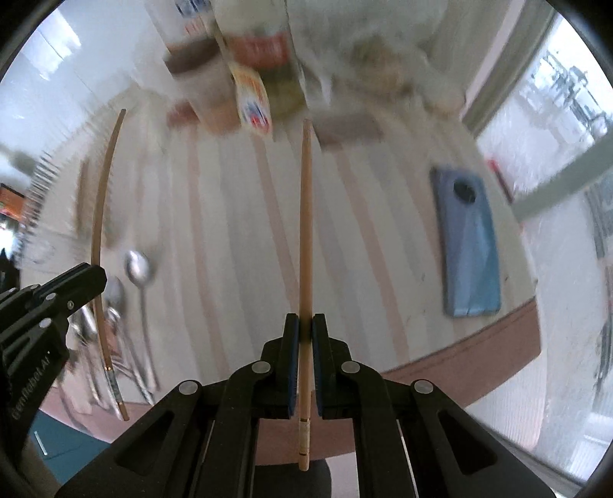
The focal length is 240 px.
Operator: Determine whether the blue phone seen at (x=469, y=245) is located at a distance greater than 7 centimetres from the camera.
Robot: Yep.
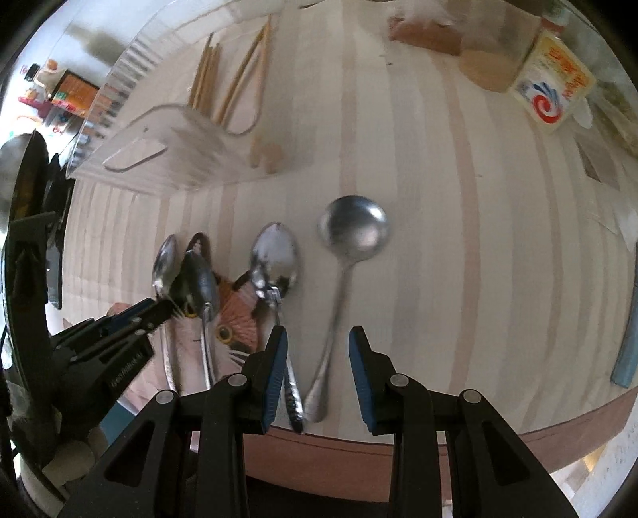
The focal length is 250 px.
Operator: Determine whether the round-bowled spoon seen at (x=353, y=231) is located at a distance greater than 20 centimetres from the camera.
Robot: Nope.
